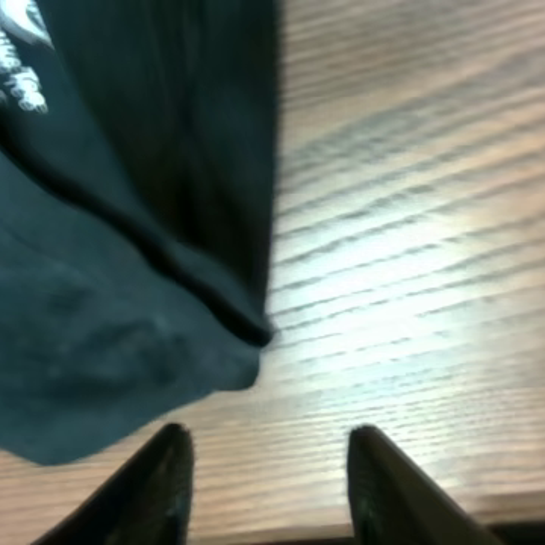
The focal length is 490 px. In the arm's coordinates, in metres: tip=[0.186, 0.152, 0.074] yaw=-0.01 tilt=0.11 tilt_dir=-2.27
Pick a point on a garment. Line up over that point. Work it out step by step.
Garment: at (28, 229)
Going straight down, the gripper lands at: (287, 250)
Offset right in the picture ≈ -0.073 m
Offset up in the picture ≈ 0.018 m
Picture right, in the arm's axes = (cos(yaw), sin(yaw)) = (cos(-0.01), sin(-0.01)) = (1.000, -0.010)
Picture up, in the arm's axes = (-sin(yaw), cos(yaw)) = (0.010, 1.000)
Move = offset right × picture right + offset up × picture up = -0.073 × (1.000, -0.010) + 0.018 × (0.010, 1.000) = (-0.073, 0.019) m
New position = tip + move = (0.186, 0.152) + (-0.073, 0.019) = (0.113, 0.171) m
Length of the move = √((-0.073)² + 0.019²) = 0.075 m
Lined up to begin with (within 0.02 m)? 0.075 ≥ 0.02, so no
